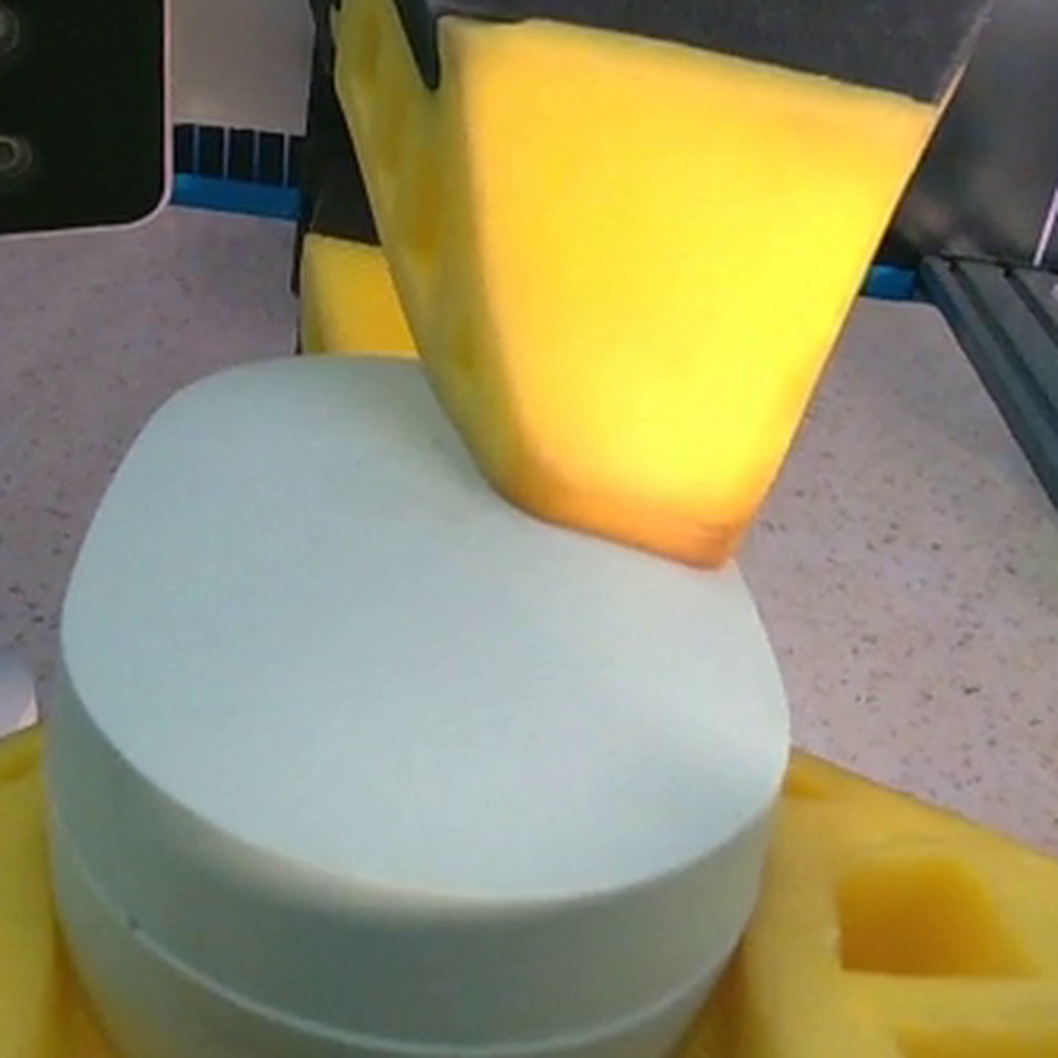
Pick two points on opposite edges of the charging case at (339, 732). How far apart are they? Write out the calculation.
True size ≈ 3.7 cm
Endpoints: (48, 732), (787, 732)
Apparent size = 787 − 48 = 739 px
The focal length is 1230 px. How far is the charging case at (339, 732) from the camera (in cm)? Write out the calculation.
Depth = focal length × true size / apparent size = 1230 × 3.7 / 739 = 6.2 cm
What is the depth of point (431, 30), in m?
0.087
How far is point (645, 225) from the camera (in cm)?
8.1
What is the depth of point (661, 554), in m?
0.076
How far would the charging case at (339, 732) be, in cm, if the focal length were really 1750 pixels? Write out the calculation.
Depth = focal length × true size / apparent size = 1750 × 3.7 / 739 = 8.8 cm
